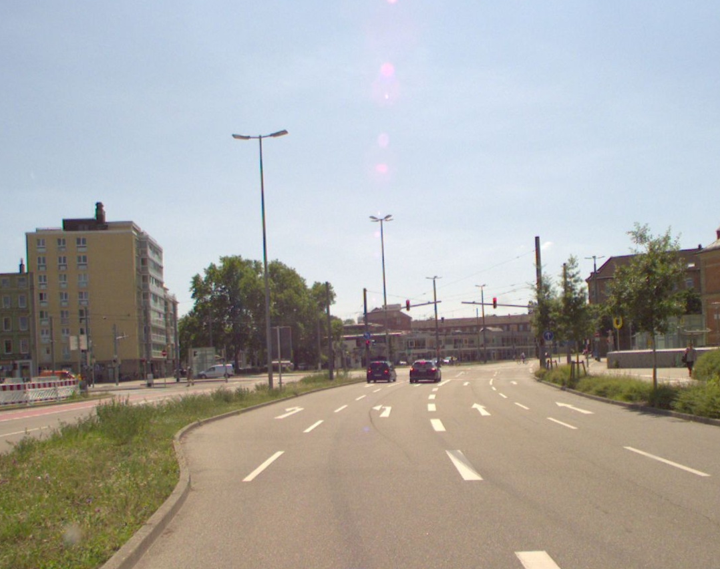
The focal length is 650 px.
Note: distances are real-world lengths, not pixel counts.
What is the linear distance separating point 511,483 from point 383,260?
5233cm

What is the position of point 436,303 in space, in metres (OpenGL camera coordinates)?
(6.05, -1.60, -51.76)

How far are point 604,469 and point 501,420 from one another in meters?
7.61

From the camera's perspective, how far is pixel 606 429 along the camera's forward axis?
13758 mm

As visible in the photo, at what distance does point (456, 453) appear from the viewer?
1058 cm

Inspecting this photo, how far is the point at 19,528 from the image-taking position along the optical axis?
215 inches

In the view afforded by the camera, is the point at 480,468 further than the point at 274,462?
No

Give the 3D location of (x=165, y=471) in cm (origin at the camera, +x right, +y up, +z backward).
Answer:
(-266, -252, -863)

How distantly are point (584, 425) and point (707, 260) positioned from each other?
59.6 metres

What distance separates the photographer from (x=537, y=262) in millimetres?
51400

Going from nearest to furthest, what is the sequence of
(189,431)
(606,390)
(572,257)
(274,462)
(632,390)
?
(274,462), (189,431), (632,390), (606,390), (572,257)

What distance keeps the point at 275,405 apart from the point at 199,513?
18.3 metres

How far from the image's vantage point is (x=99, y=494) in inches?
261

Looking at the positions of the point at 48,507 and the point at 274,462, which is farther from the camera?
the point at 274,462

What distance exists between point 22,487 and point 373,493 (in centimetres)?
435

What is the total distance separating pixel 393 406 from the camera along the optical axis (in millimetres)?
22435

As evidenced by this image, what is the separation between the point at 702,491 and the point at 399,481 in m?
3.52

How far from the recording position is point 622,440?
1177cm

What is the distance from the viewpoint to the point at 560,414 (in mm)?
17595

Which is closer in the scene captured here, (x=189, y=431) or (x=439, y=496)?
(x=439, y=496)

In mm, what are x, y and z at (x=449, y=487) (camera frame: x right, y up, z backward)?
(1078, -2446, -7674)

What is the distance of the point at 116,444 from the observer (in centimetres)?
1274

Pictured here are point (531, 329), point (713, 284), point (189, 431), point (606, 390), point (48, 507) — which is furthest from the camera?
point (713, 284)
